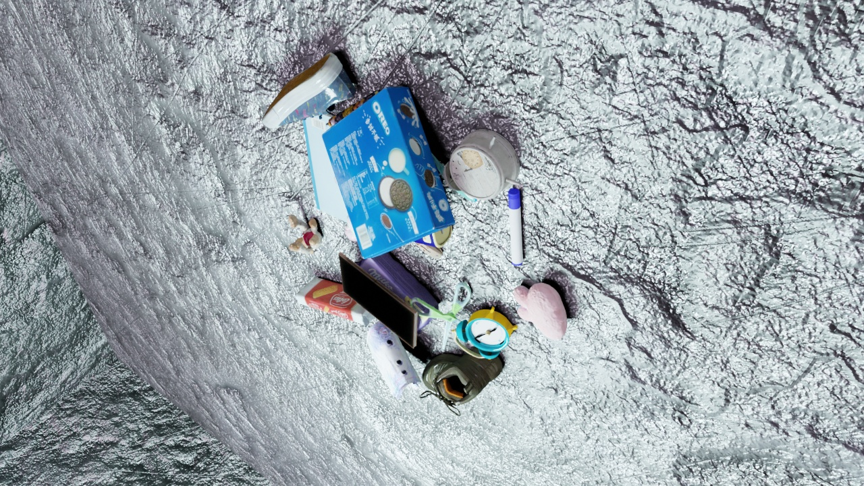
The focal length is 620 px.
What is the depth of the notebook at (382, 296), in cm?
127.4
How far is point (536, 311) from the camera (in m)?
1.032
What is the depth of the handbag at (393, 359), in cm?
138.2
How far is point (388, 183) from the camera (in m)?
1.003
